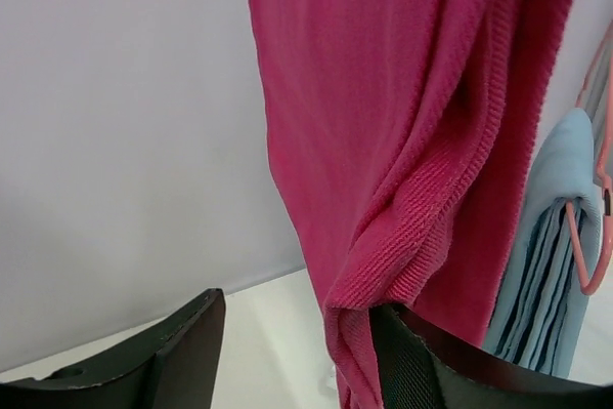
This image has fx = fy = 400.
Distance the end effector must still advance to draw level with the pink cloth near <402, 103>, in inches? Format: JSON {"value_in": 0.8}
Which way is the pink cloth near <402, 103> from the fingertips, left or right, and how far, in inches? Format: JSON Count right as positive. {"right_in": 1.2}
